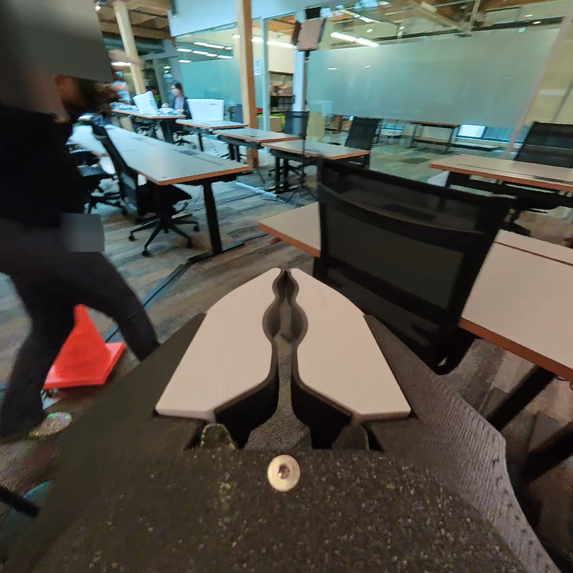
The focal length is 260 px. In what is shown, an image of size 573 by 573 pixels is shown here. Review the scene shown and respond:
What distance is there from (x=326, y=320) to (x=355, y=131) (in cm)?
446.0

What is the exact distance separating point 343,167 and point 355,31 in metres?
5.446

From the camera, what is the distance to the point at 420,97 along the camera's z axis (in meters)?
4.026

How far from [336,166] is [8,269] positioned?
0.970 metres

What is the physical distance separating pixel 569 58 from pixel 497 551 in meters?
4.999

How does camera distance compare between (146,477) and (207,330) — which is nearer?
(146,477)

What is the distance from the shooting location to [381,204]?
626 mm

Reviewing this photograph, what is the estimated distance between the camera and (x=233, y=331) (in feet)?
0.284

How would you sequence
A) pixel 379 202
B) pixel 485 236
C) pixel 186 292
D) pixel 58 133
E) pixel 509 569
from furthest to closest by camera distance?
pixel 186 292, pixel 58 133, pixel 379 202, pixel 485 236, pixel 509 569

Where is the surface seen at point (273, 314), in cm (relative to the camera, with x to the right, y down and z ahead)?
(-0.5, 1.0, 9.7)

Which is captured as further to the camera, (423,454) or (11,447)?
(11,447)

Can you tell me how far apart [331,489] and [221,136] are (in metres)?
5.078

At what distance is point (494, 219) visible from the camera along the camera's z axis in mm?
475

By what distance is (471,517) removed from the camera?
0.142ft

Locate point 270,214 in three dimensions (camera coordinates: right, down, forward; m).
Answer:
(-0.200, -0.904, 3.345)

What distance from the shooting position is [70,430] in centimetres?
117.9

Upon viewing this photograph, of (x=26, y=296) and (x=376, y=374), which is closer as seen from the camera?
(x=376, y=374)

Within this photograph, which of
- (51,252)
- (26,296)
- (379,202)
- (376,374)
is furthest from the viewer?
(26,296)

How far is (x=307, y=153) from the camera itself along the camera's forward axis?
10.169ft

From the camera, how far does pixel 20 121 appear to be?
0.631 m

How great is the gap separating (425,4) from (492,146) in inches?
82.39

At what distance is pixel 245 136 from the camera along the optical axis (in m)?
3.892

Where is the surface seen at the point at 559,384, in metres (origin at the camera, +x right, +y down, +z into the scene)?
(1.471, 0.527, 1.398)
